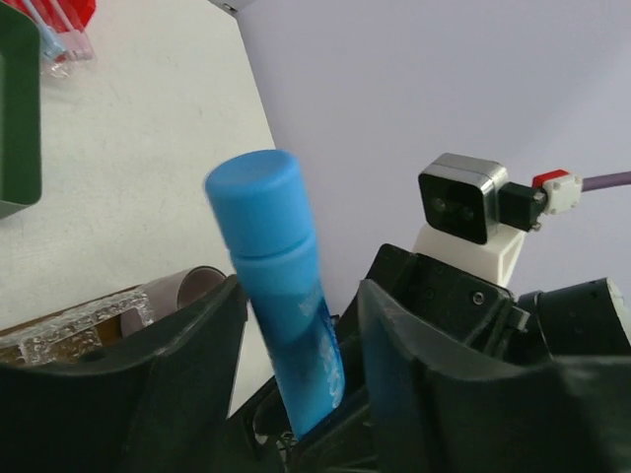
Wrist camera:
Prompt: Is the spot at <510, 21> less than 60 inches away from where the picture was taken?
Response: Yep

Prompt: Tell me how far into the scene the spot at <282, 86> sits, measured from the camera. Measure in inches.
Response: 34.2 inches

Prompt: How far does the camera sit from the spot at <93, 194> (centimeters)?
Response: 42.2 centimeters

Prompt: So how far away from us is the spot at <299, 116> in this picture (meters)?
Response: 0.862 meters

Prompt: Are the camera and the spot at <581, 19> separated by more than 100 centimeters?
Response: Nope

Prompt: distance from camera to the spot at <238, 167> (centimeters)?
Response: 11.7 centimeters

